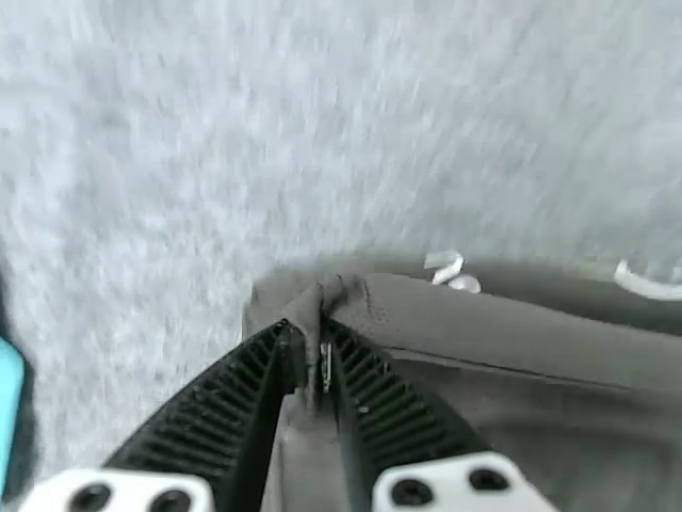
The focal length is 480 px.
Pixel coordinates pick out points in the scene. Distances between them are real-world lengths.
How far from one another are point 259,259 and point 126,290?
6.1 cm

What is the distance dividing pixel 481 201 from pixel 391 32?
88 millimetres

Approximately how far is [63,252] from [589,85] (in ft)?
0.821

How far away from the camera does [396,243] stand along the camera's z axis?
22.1cm

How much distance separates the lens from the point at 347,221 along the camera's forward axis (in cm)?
22.0

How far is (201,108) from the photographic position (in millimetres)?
220

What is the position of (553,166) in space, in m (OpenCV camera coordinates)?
(0.103, -0.039, 0.225)

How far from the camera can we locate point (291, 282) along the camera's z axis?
0.217 meters

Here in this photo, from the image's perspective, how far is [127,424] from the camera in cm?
21.5

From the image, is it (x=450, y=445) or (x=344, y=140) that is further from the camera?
(x=344, y=140)

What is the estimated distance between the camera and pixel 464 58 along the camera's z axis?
224 millimetres

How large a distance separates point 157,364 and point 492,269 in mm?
157

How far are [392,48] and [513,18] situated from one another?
5.8 cm

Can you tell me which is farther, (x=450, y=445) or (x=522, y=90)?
(x=522, y=90)

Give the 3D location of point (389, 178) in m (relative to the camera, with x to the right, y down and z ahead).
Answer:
(0.027, -0.033, 0.221)

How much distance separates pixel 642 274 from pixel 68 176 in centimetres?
26.7

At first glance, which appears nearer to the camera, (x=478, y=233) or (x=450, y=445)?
(x=450, y=445)

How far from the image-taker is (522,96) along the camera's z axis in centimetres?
22.2

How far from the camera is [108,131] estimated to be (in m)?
0.218

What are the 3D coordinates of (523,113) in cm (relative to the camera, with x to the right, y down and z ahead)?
(8.9, -6.3, 22.3)

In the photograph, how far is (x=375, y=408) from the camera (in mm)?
94
